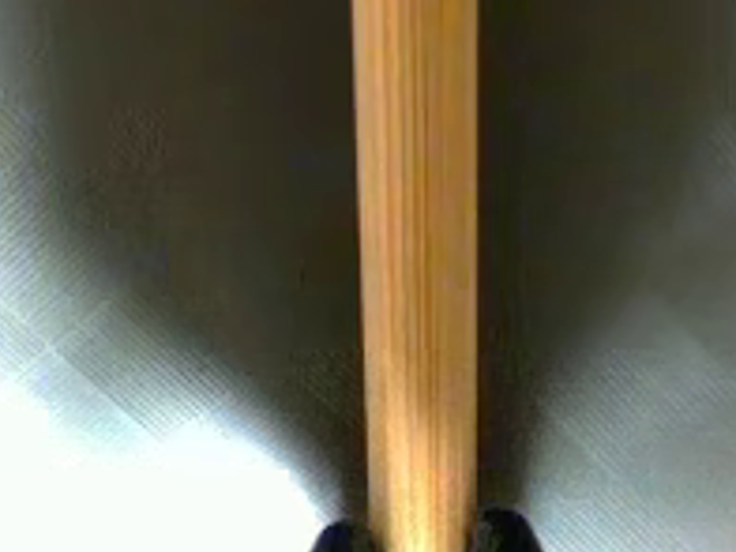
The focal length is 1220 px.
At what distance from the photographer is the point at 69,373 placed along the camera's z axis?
0.097 meters

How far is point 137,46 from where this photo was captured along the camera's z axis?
3.36 inches

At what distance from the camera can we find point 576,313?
0.312ft

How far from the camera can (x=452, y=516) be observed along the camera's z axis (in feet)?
0.314

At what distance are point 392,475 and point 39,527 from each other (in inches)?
1.24

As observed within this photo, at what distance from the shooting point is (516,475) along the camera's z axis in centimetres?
10.2

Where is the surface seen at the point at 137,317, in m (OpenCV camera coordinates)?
(-0.018, 0.003, 0.095)

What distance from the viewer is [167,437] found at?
0.328 ft

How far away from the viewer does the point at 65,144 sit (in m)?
0.089

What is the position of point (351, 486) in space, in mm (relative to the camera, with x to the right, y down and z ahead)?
(-1, 17, 102)

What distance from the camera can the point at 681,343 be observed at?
9.6cm

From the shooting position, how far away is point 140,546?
0.105m

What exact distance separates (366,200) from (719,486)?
40mm

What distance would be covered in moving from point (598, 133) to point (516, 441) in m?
0.027

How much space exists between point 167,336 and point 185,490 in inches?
0.57

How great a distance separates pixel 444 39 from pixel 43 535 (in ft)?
0.179

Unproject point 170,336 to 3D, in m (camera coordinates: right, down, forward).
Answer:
(-0.015, 0.005, 0.096)
